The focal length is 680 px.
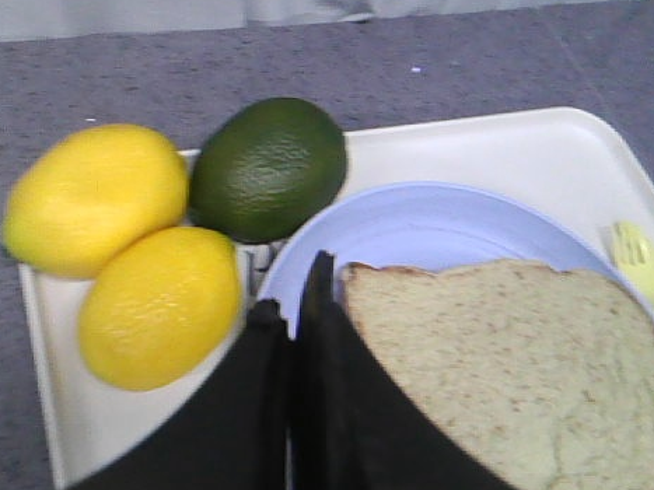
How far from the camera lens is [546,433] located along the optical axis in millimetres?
305

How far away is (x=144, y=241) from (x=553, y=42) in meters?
0.376

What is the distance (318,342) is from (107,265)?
20.9 cm

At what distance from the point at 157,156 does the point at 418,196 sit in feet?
0.514

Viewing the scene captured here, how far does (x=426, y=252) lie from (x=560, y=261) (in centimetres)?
8.1

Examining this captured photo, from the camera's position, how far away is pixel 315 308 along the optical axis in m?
0.119

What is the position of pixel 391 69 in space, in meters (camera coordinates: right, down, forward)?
(0.044, -0.121, 0.467)

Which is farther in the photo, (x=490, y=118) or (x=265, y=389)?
(x=490, y=118)

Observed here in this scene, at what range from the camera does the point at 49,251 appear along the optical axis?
0.966ft

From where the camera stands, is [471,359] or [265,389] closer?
[265,389]

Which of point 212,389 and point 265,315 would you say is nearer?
point 212,389

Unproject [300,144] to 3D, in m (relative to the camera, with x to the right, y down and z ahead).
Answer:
(-0.013, -0.049, 0.332)

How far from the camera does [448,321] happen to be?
0.314 meters

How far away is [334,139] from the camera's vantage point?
343mm

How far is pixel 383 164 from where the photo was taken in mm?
420

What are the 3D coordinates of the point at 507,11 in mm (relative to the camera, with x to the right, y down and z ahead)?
(140, -181, 529)

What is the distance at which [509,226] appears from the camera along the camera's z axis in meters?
0.416

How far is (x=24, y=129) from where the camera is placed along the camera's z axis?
1.192ft

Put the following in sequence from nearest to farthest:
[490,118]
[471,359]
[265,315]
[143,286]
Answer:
1. [265,315]
2. [143,286]
3. [471,359]
4. [490,118]

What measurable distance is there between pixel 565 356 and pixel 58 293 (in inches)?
9.26

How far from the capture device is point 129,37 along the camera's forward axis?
415 millimetres

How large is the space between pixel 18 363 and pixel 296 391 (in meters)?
0.236

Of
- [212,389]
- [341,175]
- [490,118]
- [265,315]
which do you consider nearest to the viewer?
[212,389]
